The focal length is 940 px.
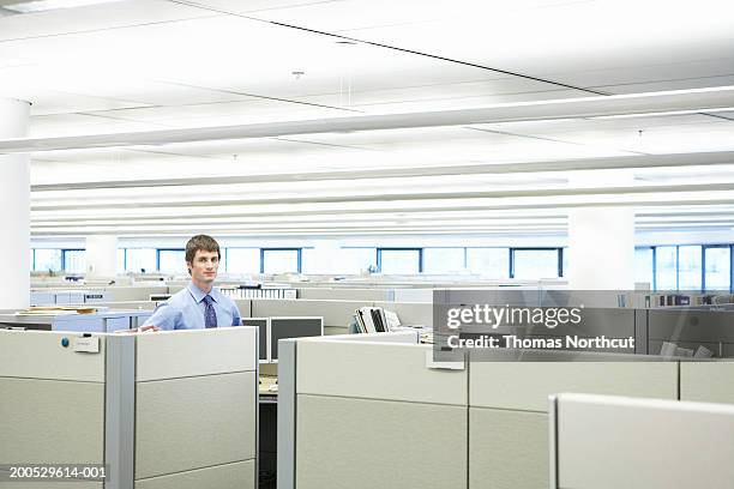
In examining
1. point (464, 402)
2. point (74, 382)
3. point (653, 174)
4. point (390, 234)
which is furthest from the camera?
point (390, 234)

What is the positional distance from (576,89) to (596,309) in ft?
4.78

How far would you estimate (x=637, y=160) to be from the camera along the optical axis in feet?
17.9

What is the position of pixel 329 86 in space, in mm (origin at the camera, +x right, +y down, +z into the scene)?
(-238, -994, 5906)

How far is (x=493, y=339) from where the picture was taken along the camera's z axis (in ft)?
9.91

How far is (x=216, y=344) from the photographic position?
4137mm

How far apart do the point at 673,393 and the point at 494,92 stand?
3.70 m

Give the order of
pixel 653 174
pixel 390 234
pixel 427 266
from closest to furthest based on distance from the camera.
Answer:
pixel 653 174, pixel 390 234, pixel 427 266

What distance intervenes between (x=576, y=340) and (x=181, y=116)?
182 inches

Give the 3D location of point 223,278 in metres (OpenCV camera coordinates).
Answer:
(-2.64, 0.63, 17.30)

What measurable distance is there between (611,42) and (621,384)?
8.28 feet

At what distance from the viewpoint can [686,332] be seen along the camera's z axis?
191 inches

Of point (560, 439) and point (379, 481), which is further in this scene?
point (379, 481)

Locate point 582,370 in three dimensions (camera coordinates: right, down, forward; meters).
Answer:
(0.64, 0.38, 2.79)

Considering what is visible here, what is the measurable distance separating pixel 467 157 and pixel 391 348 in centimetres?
632

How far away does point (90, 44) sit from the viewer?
4746 mm

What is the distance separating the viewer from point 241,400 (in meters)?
4.23

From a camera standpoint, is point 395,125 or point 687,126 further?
point 687,126

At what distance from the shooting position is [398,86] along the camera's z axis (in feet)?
19.4

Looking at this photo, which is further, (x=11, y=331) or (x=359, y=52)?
(x=359, y=52)

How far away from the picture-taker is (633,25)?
4.43 m

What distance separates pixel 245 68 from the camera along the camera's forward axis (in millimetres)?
5395

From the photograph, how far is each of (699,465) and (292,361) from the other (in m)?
1.96
